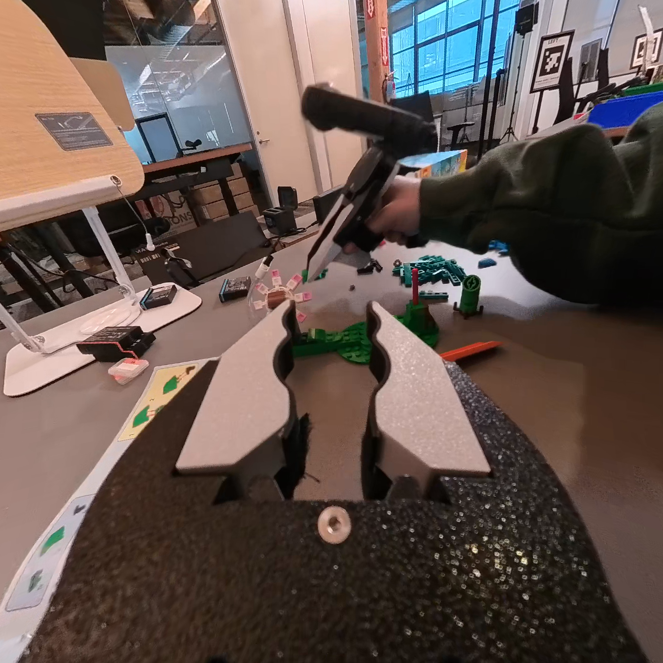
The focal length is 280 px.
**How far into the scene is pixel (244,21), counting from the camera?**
Close to 326.1cm.

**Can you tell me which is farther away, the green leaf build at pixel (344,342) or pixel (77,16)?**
Pixel (77,16), by depth.

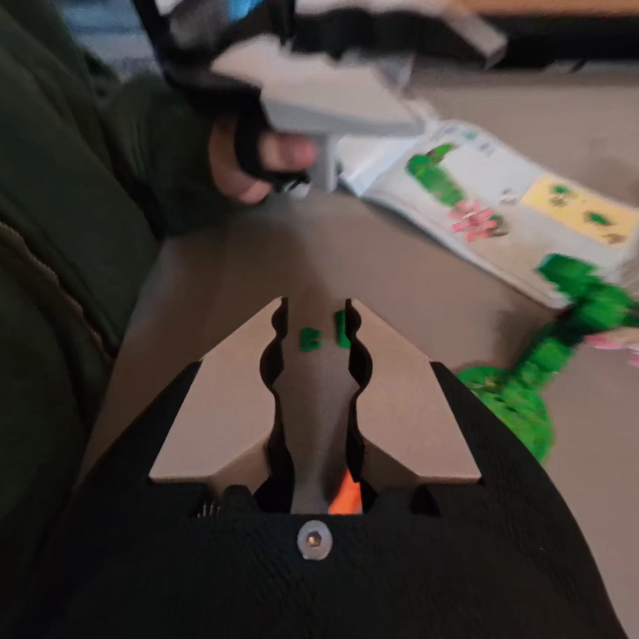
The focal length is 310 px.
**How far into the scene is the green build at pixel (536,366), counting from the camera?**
Close to 18.4cm.

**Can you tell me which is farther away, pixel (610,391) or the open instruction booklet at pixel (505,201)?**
The open instruction booklet at pixel (505,201), by depth.

